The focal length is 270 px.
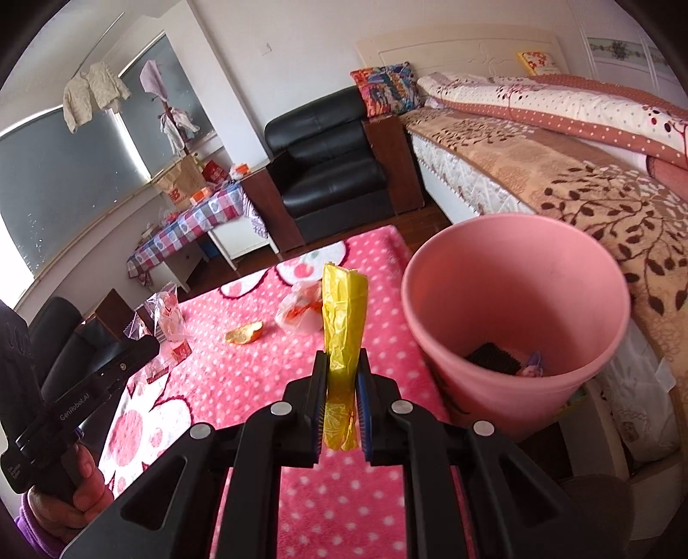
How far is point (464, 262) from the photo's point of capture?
28.4 cm

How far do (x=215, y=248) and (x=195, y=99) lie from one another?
4.327 feet

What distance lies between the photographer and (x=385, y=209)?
1.369 metres

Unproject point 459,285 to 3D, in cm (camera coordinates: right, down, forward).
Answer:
(13.9, -0.8, 29.3)

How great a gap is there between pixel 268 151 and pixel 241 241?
75.7 centimetres

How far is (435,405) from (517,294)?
8.64 inches

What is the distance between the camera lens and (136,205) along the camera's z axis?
1.740 metres

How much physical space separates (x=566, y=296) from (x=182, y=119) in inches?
89.19

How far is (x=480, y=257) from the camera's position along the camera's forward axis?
28.4cm

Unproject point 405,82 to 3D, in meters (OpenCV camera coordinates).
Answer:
(0.399, -1.313, 1.242)

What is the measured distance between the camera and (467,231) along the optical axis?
27.5 centimetres

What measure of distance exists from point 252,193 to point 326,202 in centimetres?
41.9

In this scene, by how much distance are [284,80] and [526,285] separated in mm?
2009

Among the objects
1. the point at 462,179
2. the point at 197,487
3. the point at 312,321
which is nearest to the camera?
the point at 197,487

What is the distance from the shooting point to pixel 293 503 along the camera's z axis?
0.154 meters

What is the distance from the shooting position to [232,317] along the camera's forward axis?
0.377 meters

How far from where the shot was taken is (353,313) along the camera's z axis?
9.7 centimetres

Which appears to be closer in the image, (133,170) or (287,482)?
(287,482)

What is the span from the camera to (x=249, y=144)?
1.678 metres

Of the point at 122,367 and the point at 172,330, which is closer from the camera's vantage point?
the point at 122,367

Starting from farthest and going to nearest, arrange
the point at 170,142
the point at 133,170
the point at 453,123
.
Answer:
the point at 133,170 > the point at 170,142 > the point at 453,123

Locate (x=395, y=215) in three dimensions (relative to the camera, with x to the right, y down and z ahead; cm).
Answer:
(29.6, -42.2, 140.1)

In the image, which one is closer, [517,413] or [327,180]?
[517,413]
